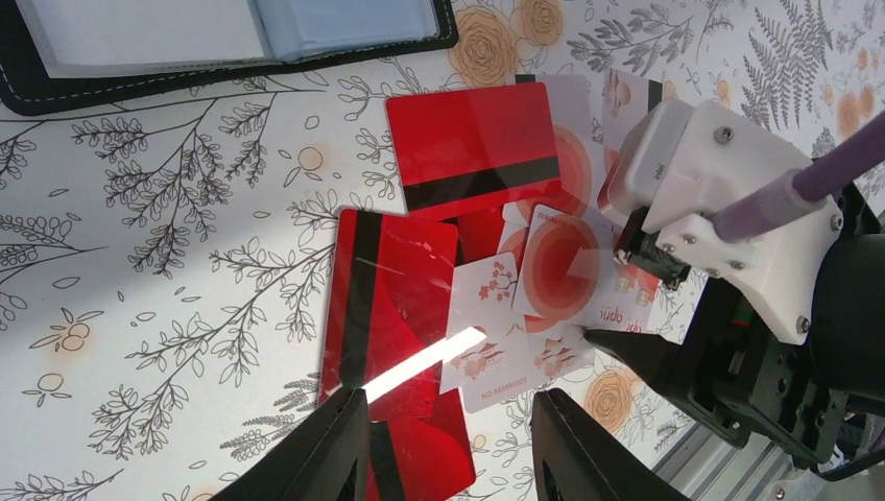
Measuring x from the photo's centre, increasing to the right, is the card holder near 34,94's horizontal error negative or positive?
negative
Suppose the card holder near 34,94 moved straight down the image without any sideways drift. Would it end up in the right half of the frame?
no
